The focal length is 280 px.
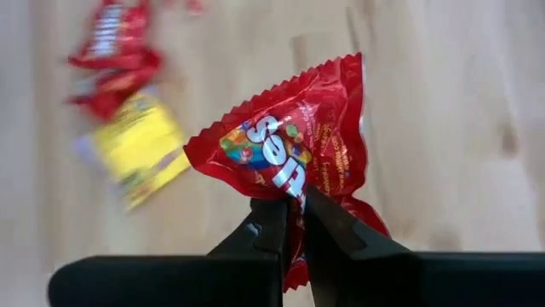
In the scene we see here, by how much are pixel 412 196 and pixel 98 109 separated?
0.240 metres

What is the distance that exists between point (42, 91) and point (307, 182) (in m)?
0.291

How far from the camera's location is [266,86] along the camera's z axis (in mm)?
213

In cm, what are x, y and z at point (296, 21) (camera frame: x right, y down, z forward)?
(2.0, -10.0, 21.2)

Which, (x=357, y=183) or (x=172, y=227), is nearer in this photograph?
(x=357, y=183)

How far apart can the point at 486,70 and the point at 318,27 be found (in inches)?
4.57

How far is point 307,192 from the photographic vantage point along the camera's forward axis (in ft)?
0.323

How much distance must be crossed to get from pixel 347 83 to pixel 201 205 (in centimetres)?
15.4

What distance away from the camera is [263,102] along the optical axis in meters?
0.098

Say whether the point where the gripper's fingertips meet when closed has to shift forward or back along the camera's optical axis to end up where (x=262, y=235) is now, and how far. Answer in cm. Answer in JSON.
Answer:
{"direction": "back", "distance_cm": 4.3}

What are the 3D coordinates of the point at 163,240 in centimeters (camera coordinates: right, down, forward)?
(-8.5, 7.1, 22.1)

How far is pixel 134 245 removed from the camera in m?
0.226

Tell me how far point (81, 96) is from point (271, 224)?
0.750 feet

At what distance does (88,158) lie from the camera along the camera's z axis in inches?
9.61

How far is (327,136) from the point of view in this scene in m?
0.103

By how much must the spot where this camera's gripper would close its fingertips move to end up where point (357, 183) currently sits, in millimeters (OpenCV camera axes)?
(22, -6, -4)

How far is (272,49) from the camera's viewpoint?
0.214 meters

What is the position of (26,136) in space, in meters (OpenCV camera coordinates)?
(-0.232, -0.014, 0.261)

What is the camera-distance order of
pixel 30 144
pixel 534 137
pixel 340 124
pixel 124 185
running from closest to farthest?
pixel 340 124
pixel 534 137
pixel 124 185
pixel 30 144

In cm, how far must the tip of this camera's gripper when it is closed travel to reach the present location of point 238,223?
11.1

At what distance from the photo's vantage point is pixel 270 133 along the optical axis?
94mm

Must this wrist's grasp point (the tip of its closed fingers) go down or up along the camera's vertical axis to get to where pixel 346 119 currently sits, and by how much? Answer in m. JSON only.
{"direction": "up", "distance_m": 0.031}

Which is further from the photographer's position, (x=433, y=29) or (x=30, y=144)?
(x=30, y=144)

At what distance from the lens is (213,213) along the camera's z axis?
214mm

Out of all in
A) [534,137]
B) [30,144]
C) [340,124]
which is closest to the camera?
[340,124]

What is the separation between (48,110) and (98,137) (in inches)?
3.26

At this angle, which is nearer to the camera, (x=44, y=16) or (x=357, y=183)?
(x=357, y=183)
